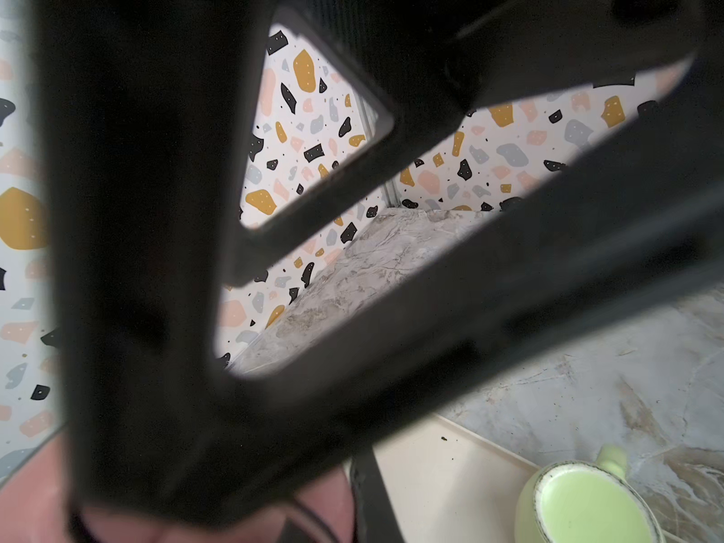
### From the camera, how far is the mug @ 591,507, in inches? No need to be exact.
7

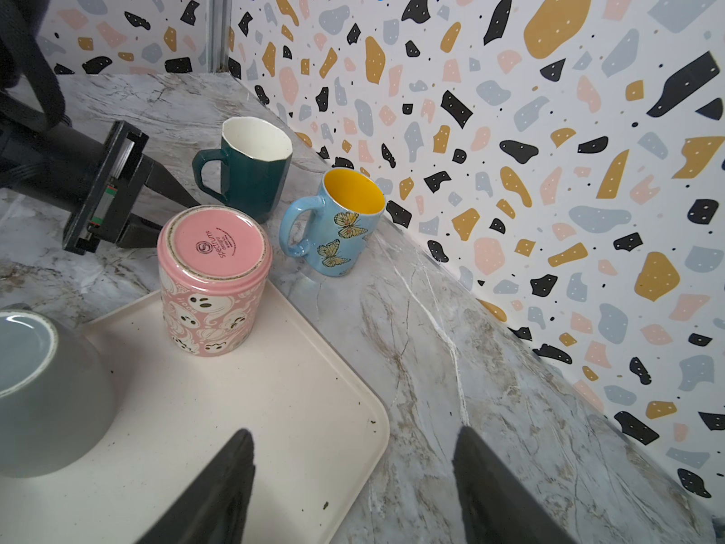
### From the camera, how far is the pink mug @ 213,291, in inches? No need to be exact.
9

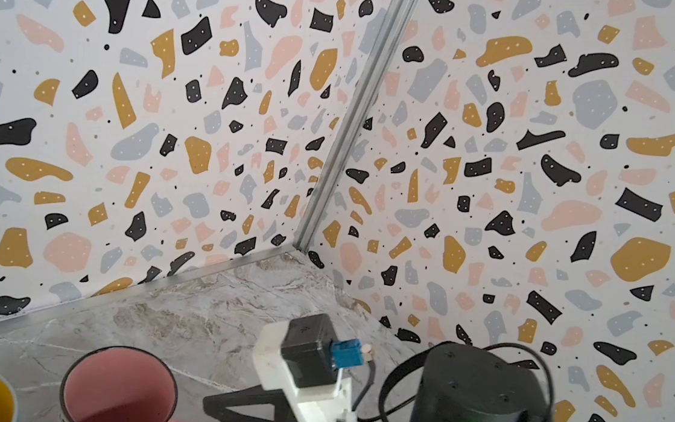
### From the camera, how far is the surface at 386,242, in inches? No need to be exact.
32

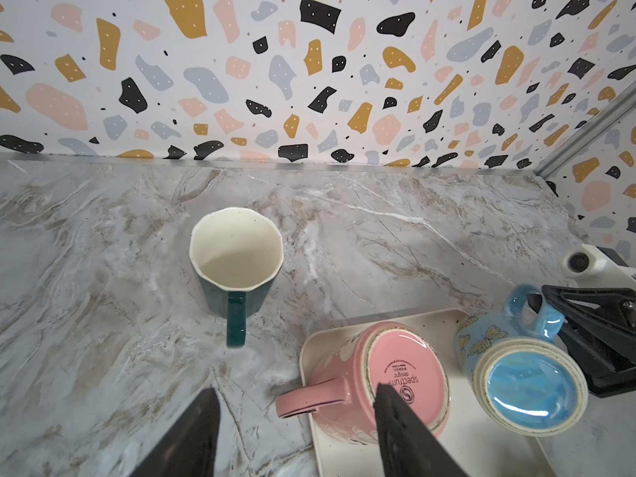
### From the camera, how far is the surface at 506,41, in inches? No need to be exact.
18

